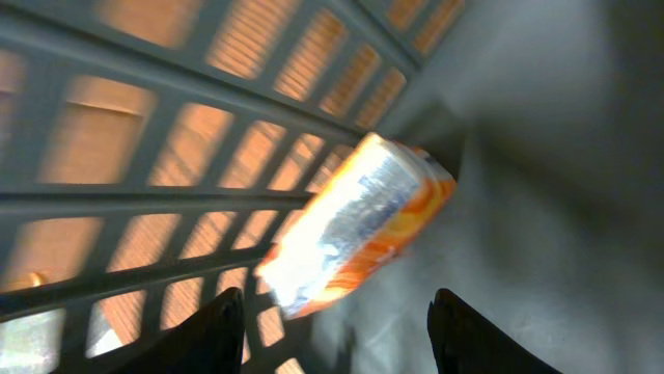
Input: how much left or right till im lined up with the snack packet at (365, 224)
Report lengths in cm. Roughly is fine.
Output: 1 centimetre to the right.
Input: In the picture from the camera on the wrist, what's the up/down difference between the snack packet at (365, 224) and the gripper's direction line? Report lengths in cm. Roughly is fine.
Output: 2 centimetres up.
